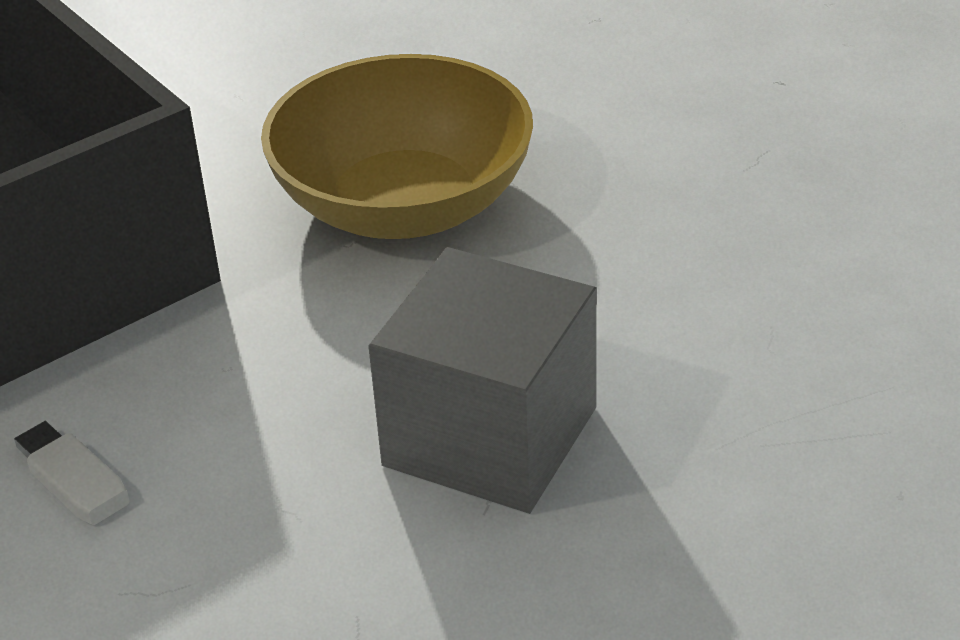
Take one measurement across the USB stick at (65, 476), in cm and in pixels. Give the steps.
Actual size ≈ 1.8 cm
Edge pixels: (51, 492), (90, 451)
Size in pixels = √((90 − 51)² + (492 − 451)²) = 57 px
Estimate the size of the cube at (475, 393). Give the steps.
Actual size ≈ 7.3 cm
Edge pixels: (446, 486), (517, 266)
Size in pixels = √((517 − 446)² + (486 − 266)²) = 231 px
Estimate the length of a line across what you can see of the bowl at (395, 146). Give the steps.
Actual size ≈ 9.7 cm
Edge pixels: (262, 146), (528, 146)
Size in pixels = 528 − 262 = 266 px
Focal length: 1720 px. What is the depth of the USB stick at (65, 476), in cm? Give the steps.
Depth = focal length × actual size / size in pixels = 1720 × 1.8 / 57 = 54.3 cm
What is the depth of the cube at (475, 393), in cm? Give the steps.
Depth = focal length × actual size / size in pixels = 1720 × 7.3 / 231 = 54.4 cm
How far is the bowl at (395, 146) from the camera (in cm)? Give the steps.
Depth = focal length × actual size / size in pixels = 1720 × 9.7 / 266 = 62.7 cm
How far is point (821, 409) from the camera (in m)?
0.56
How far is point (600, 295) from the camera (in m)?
0.61
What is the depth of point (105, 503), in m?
0.53
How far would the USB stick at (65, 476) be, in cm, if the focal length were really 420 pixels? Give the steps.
Depth = focal length × actual size / size in pixels = 420 × 1.8 / 57 = 13.3 cm
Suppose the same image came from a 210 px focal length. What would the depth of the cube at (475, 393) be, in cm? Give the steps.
Depth = focal length × actual size / size in pixels = 210 × 7.3 / 231 = 6.6 cm
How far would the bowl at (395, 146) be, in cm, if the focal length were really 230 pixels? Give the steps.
Depth = focal length × actual size / size in pixels = 230 × 9.7 / 266 = 8.4 cm
